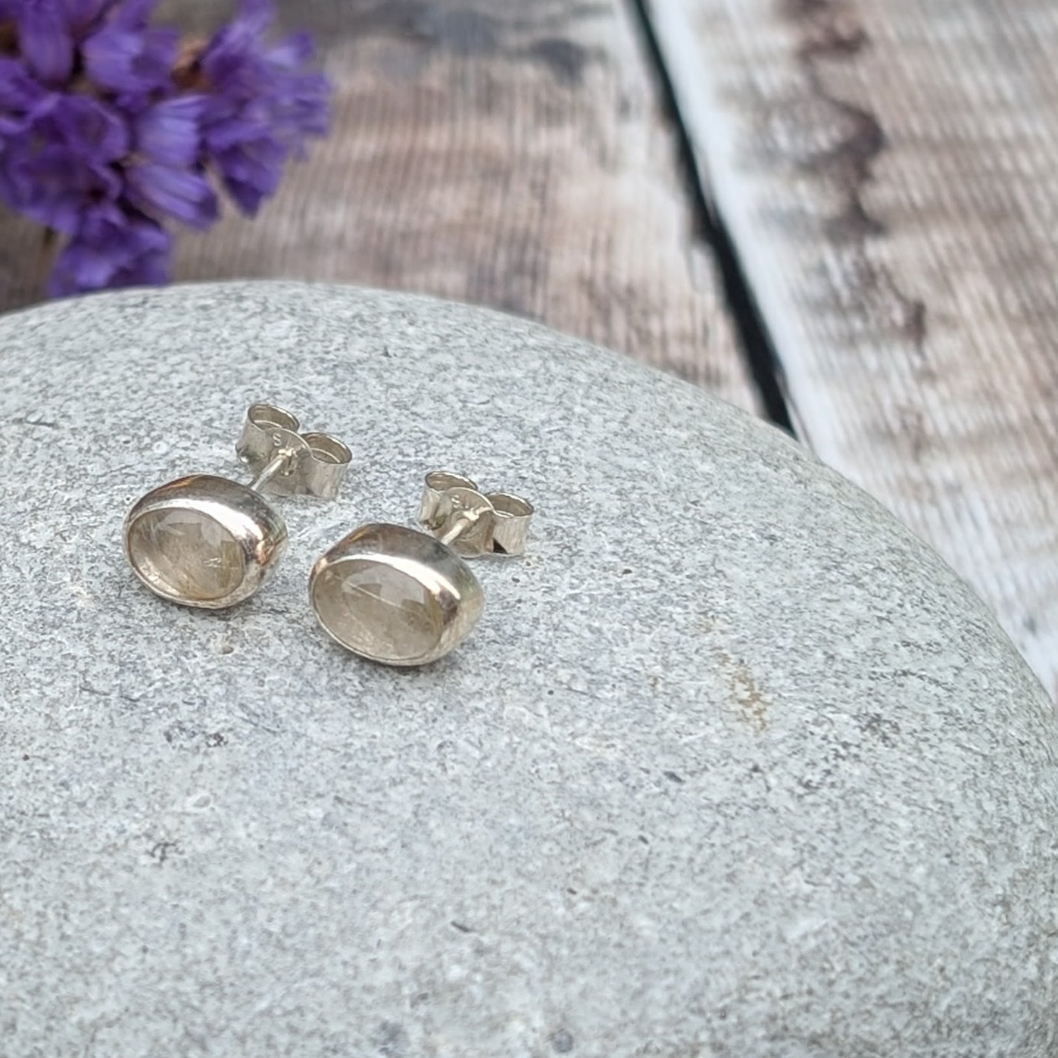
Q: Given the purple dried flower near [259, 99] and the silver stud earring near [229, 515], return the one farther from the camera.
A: purple dried flower
